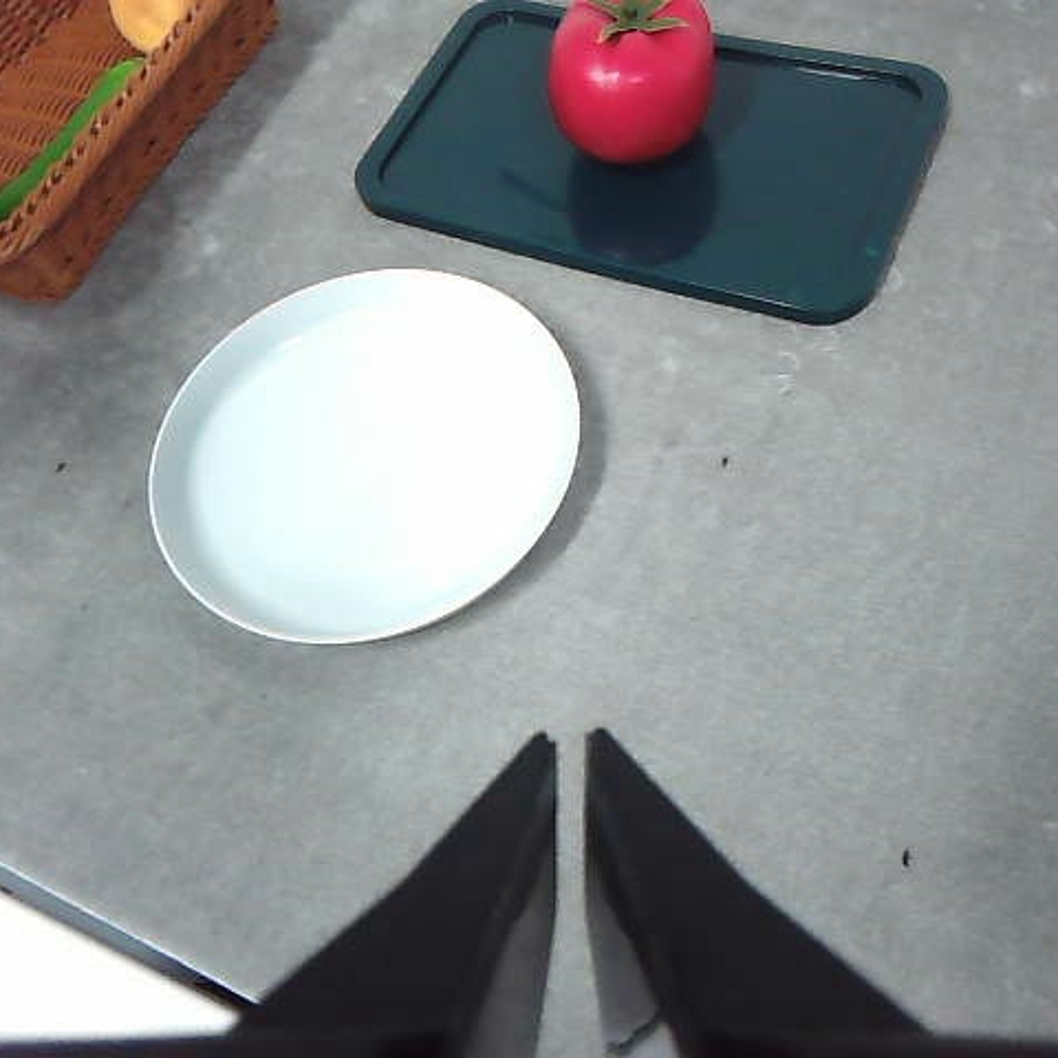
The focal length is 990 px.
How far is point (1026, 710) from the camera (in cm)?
34.8
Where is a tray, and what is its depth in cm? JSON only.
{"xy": [792, 188], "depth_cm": 47.0}
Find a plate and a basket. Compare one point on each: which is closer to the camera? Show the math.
Plate: pixel (369, 455), depth ≈ 43.4 cm
Basket: pixel (42, 111), depth ≈ 57.6 cm
Compare the depths: 43.4 < 57.6
Closer to the camera: plate
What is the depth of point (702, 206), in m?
0.474
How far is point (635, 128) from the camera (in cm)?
45.2
